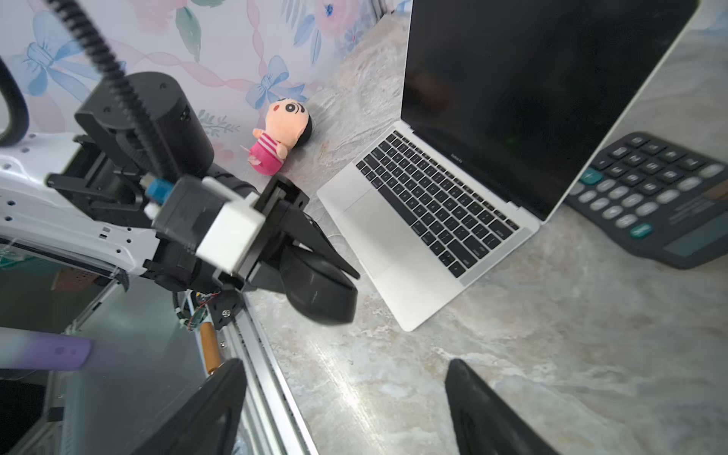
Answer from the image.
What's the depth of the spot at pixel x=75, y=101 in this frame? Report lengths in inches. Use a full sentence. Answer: The spot at pixel x=75, y=101 appears at a camera distance of 19.2 inches.
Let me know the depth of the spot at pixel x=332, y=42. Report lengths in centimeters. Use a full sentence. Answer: The z-distance from the camera to the spot at pixel x=332, y=42 is 73.1 centimeters.
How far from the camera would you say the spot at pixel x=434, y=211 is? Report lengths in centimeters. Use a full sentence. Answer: The spot at pixel x=434, y=211 sits 39.1 centimeters from the camera.
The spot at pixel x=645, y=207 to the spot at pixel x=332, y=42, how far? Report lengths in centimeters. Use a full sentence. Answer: As the crow flies, the spot at pixel x=645, y=207 to the spot at pixel x=332, y=42 is 75.5 centimeters.
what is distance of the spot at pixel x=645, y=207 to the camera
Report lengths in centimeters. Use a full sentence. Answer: Relative to the camera, the spot at pixel x=645, y=207 sits at a depth of 26.8 centimeters.
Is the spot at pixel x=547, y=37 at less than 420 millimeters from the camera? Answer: yes
